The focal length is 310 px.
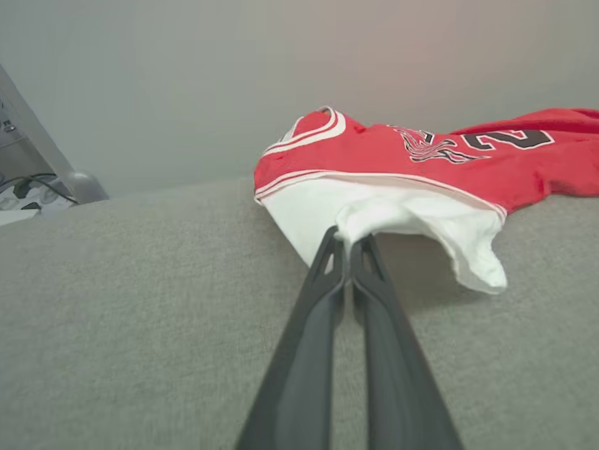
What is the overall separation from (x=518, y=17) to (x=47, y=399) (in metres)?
0.629

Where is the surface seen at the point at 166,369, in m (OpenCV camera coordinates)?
(-0.065, 0.071, 0.158)

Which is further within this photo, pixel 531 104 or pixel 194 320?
pixel 531 104

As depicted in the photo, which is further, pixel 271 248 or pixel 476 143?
pixel 476 143

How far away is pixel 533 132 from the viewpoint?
243mm

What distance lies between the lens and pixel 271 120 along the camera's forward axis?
47.7cm

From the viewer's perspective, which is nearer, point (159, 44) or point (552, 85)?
point (159, 44)

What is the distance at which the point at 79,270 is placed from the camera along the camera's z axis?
21.3 centimetres

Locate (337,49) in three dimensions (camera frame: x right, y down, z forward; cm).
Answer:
(5.2, -24.3, 40.7)

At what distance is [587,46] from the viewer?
42.8cm

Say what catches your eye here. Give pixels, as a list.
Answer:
- garment (411, 160)

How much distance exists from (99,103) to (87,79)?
0.111 feet

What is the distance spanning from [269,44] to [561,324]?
1.387 feet

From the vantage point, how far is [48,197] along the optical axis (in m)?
0.830

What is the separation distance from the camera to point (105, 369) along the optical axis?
0.163 m

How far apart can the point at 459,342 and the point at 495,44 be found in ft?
1.581

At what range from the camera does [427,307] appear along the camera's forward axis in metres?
0.162

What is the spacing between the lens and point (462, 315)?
0.157 metres
